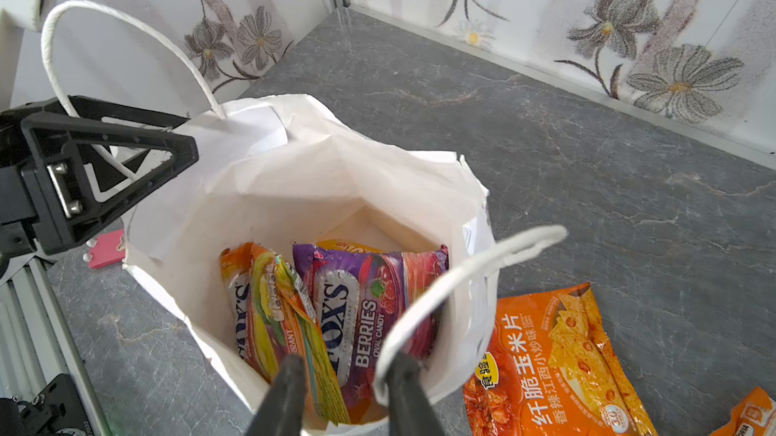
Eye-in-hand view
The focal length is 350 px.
Give the two-axis move, ignoring depth, that centers the gripper on the orange chip packet seen at (552, 397). Give it in millimeters. -> Right: 191 mm, then down: 226 mm
left or right for the multicoloured packet seen at (272, 307) -> Left
In gripper-forward terms, how far away is the multicoloured packet seen at (272, 307) from the tips, in millimeters? -> 123 mm
Along the approach vector, what's the offset from the TCP to the orange chip packet seen at (552, 397), in millimeters? -> 135 mm
